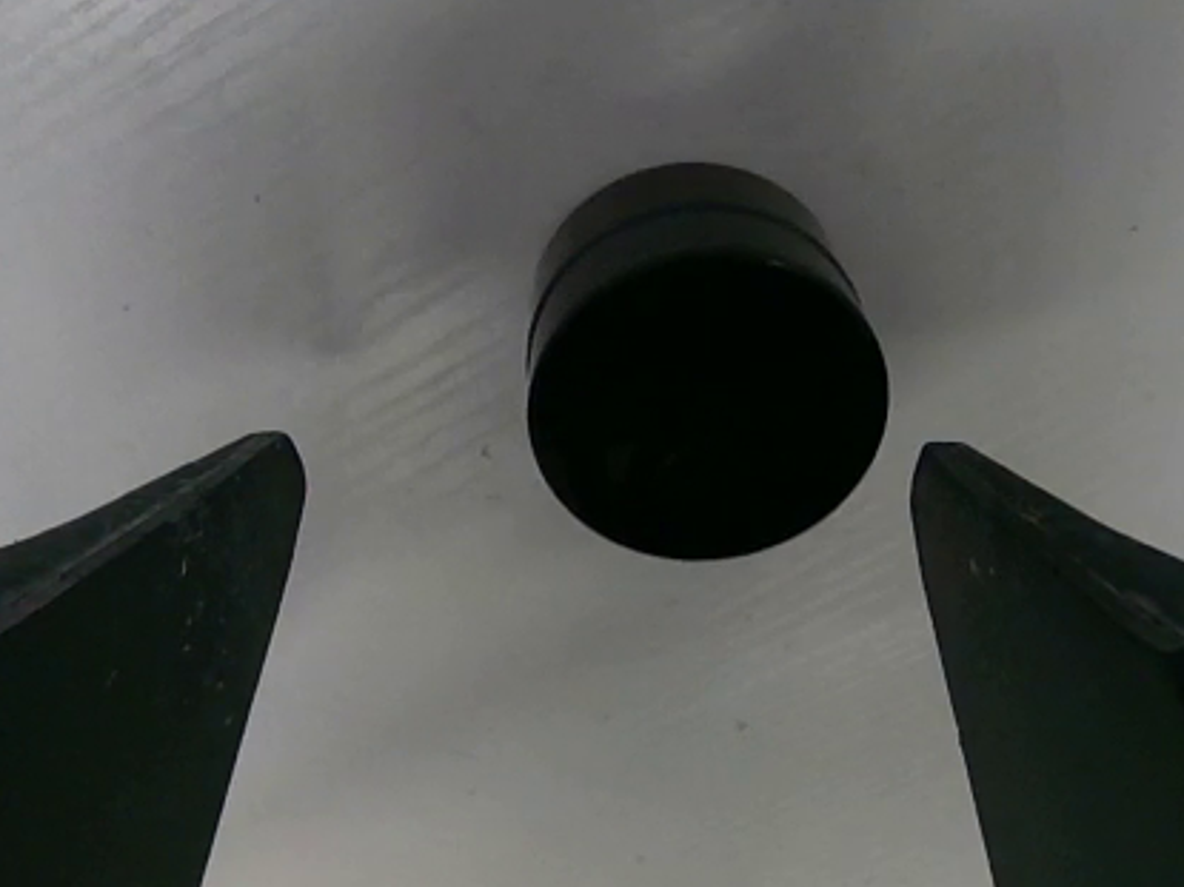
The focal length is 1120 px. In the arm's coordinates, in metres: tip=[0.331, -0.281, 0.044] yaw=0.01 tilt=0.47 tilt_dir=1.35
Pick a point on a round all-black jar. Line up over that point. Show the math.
Round all-black jar: at (711, 360)
Where the gripper would land: (606, 462)
Offset right in the picture ~ 0.013 m
Offset up in the picture ~ 0.018 m
Picture right, in the arm's axes = (cos(yaw), sin(yaw)) = (cos(0.01), sin(0.01)) = (1.000, 0.010)
Picture up, in the arm's axes = (-sin(yaw), cos(yaw)) = (-0.010, 1.000)
Move = offset right * picture right + offset up * picture up = 0.013 * (1.000, 0.010) + 0.018 * (-0.010, 1.000) = (0.013, 0.018) m
Goal = tip + move = (0.331, -0.281) + (0.013, 0.018) = (0.344, -0.263) m
Length of the move = sqrt(0.013**2 + 0.018**2) = 0.022 m
Lined up to begin with (within 0.02 m)? 0.022 >= 0.02, so no
